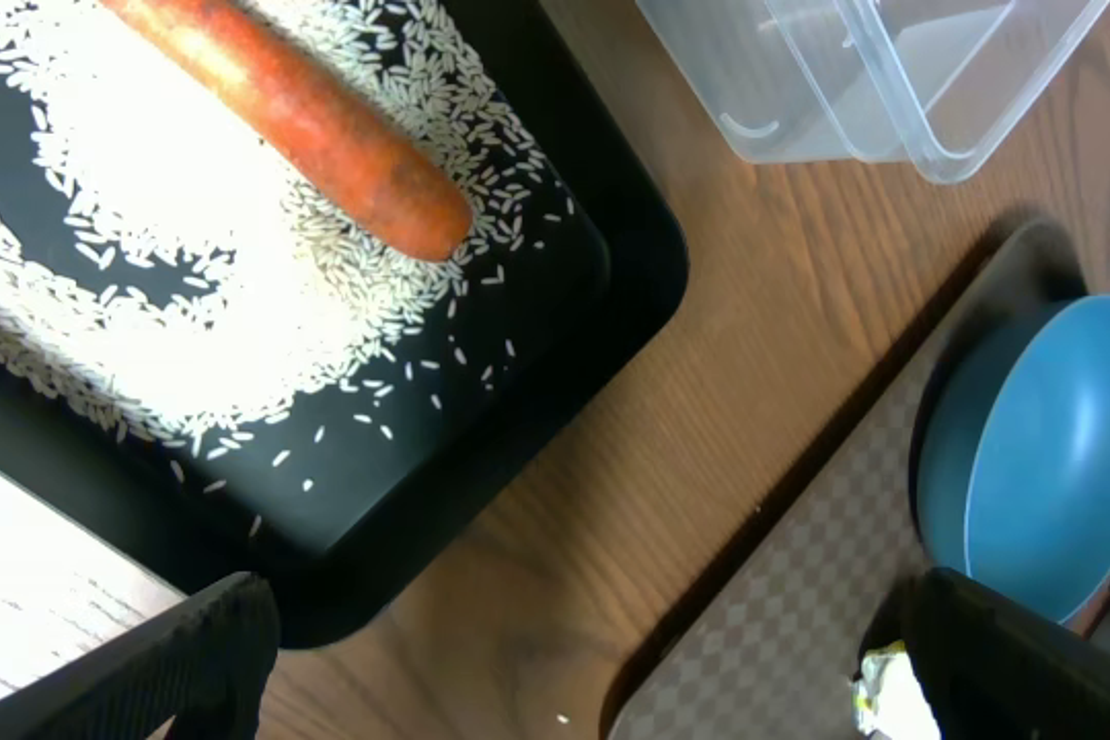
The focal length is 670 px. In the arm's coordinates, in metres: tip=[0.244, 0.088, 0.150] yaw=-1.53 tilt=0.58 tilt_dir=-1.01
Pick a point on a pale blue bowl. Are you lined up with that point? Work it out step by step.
Pale blue bowl: pixel (1047, 420)
Where the gripper would land: (366, 395)
Error right in the image ≈ 0.414 m
Error up in the image ≈ -0.055 m
Image right, in the arm's axes = (cos(yaw), sin(yaw)) = (cos(-1.53), sin(-1.53)) = (0.041, -0.999)
Image up, in the arm's axes = (-sin(yaw), cos(yaw)) = (0.999, 0.041)
Move = error right · image right + error up · image up = 0.414 · (0.041, -0.999) + (-0.055) · (0.999, 0.041) = (-0.038, -0.416) m
Target = tip + move = (0.244, 0.088) + (-0.038, -0.416) = (0.206, -0.328) m
Distance to move = √((-0.038)² + (-0.416)²) = 0.418 m
Lined up (within 0.02 m)? 0.418 ≥ 0.02, so no
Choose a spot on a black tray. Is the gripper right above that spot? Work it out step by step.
Black tray: pixel (338, 568)
Where the gripper would land: (366, 395)
Error right in the image ≈ -0.014 m
Error up in the image ≈ -0.057 m
Image right, in the arm's axes = (cos(yaw), sin(yaw)) = (cos(-1.53), sin(-1.53)) = (0.041, -0.999)
Image up, in the arm's axes = (-sin(yaw), cos(yaw)) = (0.999, 0.041)
Move = error right · image right + error up · image up = -0.014 · (0.041, -0.999) + (-0.057) · (0.999, 0.041) = (-0.058, 0.012) m
Target = tip + move = (0.244, 0.088) + (-0.058, 0.012) = (0.186, 0.100) m
Distance to move = √((-0.058)² + 0.012²) = 0.059 m
Lined up (within 0.02 m)? 0.059 ≥ 0.02, so no
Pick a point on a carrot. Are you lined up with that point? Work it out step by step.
Carrot: pixel (321, 124)
Where the gripper would land: (366, 395)
Error right in the image ≈ -0.014 m
Error up in the image ≈ 0.084 m
Image right, in the arm's axes = (cos(yaw), sin(yaw)) = (cos(-1.53), sin(-1.53)) = (0.041, -0.999)
Image up, in the arm's axes = (-sin(yaw), cos(yaw)) = (0.999, 0.041)
Move = error right · image right + error up · image up = -0.014 · (0.041, -0.999) + 0.084 · (0.999, 0.041) = (0.083, 0.017) m
Target = tip + move = (0.244, 0.088) + (0.083, 0.017) = (0.327, 0.105) m
Distance to move = √(0.083² + 0.017²) = 0.085 m
Lined up (within 0.02 m)? 0.085 ≥ 0.02, so no
